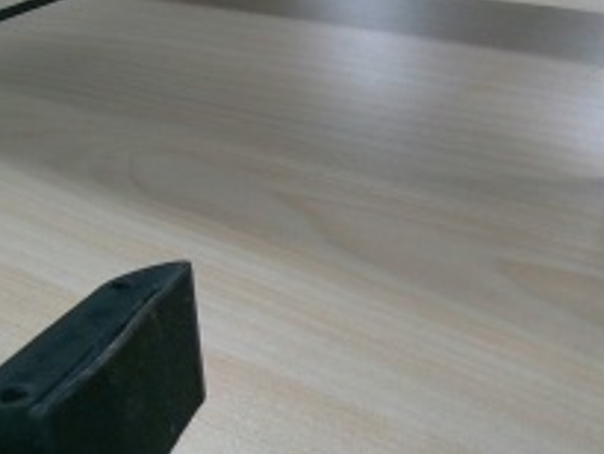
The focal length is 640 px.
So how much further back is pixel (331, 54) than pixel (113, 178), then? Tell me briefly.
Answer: Around 10 centimeters, I think.
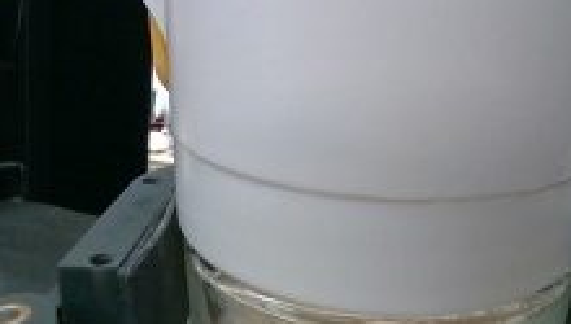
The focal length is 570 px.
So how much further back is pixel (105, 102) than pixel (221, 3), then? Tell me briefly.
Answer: Around 148 centimeters, I think.
